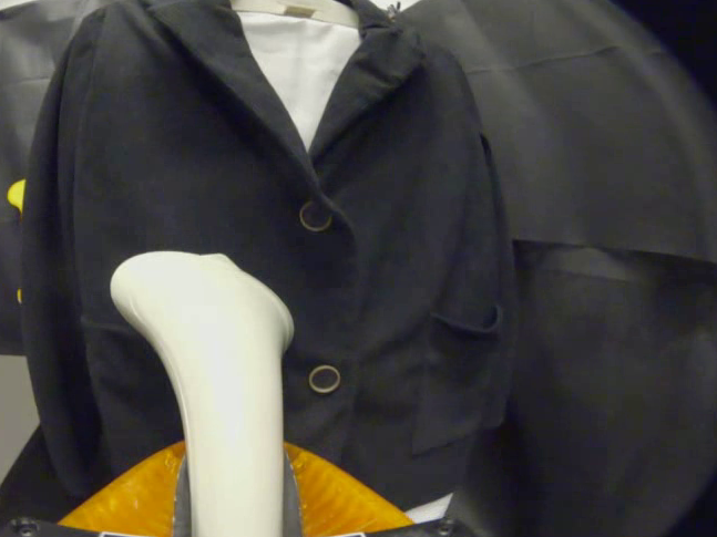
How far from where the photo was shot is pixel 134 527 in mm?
55

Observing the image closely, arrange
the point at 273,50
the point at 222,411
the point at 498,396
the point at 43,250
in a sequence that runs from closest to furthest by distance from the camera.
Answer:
the point at 222,411 < the point at 43,250 < the point at 273,50 < the point at 498,396

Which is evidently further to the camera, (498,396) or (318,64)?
(498,396)

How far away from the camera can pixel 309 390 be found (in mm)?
224

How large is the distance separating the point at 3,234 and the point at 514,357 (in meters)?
1.033

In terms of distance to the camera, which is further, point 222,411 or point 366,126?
point 366,126

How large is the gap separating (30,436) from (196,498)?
280 mm

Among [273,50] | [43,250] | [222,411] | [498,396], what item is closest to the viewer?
[222,411]

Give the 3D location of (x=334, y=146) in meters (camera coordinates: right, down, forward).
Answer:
(-0.012, -0.096, 0.235)

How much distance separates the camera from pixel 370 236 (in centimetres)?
25.0

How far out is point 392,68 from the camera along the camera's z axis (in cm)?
26.1

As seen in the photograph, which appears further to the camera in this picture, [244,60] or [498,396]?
[498,396]

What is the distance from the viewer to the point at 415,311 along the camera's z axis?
0.869 feet

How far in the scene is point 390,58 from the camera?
10.33 inches

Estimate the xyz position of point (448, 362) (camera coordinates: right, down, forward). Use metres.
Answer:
(0.079, 0.085, 0.284)

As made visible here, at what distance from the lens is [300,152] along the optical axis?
205 millimetres

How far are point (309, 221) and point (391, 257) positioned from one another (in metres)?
0.070

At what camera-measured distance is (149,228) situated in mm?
187

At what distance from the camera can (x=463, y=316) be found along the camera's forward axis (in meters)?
0.295

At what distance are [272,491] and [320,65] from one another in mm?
315

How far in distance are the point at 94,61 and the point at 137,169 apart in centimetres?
13.2

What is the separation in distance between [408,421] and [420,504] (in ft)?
0.454

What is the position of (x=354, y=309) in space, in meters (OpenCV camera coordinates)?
(-0.003, 0.031, 0.237)
